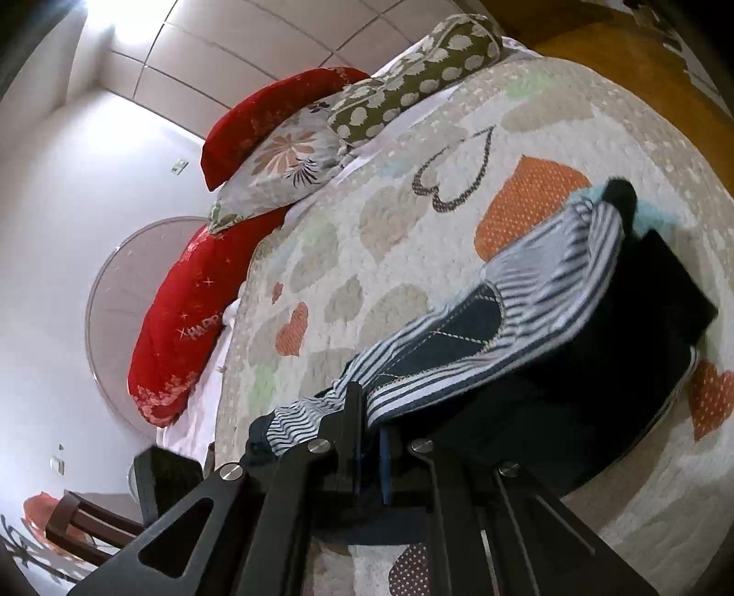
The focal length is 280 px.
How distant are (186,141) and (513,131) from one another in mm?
2578

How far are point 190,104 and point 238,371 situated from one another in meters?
2.359

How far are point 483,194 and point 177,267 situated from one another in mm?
884

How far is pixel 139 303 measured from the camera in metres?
1.305

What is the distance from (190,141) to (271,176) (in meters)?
2.062

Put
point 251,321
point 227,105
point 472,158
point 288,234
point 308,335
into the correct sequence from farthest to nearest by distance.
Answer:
point 227,105 → point 288,234 → point 251,321 → point 308,335 → point 472,158

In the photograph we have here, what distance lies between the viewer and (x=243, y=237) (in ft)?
2.344

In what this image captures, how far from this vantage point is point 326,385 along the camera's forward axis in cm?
30.0

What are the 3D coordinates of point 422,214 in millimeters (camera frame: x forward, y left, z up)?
(302, -61, 93)

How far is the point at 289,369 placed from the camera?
372 mm

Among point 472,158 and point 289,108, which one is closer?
point 472,158

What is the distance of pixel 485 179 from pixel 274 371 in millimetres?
380

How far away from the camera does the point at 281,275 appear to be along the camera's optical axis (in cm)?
52.9

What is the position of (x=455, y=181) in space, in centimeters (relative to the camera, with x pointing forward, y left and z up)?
(28.0, -9.6, 12.8)

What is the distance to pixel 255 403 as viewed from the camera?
1.352 ft

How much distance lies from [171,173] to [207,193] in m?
0.370

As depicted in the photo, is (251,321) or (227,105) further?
(227,105)

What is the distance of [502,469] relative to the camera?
0.064m

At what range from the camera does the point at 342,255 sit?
15.63 inches

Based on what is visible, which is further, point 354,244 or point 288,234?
point 288,234

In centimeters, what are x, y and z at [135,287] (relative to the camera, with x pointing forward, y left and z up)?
(130.3, 141.2, 9.2)

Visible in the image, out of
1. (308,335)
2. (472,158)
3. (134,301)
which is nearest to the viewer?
(472,158)

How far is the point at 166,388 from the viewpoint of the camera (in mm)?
737
